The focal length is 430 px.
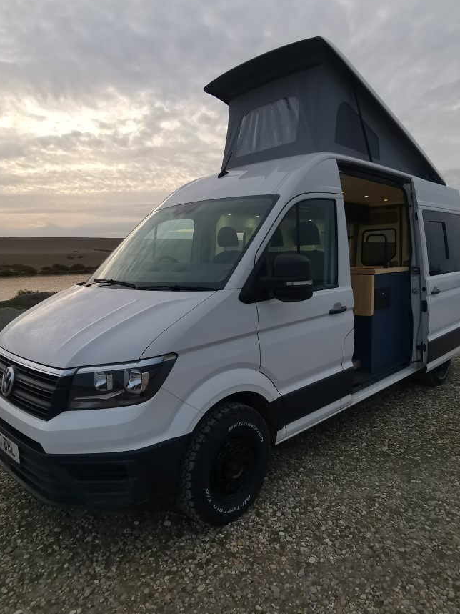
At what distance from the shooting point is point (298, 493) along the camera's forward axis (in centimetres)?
327

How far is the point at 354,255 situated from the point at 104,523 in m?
4.61

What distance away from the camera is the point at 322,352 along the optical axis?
3.44 meters

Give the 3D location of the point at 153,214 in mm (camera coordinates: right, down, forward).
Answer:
(-709, -866, 3972)

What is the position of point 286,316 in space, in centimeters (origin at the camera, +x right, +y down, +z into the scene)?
(41, 6, 310)

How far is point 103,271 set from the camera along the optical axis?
3.65 m

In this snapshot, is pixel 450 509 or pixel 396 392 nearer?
pixel 450 509

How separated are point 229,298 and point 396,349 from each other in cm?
286

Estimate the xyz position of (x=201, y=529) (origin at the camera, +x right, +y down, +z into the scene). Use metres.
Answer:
(-0.19, 1.46, 2.86)

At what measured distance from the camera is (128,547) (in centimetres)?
276

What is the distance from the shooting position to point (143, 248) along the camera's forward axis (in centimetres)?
363

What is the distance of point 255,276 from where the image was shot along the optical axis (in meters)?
2.89

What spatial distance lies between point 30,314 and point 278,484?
232 cm

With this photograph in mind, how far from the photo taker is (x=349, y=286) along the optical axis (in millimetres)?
3727

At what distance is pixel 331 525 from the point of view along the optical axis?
290 centimetres

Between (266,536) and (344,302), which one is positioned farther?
(344,302)

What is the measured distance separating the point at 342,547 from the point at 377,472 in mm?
1031

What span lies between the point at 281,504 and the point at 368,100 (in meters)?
4.11

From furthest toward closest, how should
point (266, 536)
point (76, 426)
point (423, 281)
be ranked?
point (423, 281) → point (266, 536) → point (76, 426)

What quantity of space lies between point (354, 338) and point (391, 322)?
0.60 meters

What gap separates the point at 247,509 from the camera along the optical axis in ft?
9.82

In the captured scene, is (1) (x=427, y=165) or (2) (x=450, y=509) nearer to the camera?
(2) (x=450, y=509)

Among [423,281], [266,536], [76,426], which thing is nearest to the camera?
[76,426]
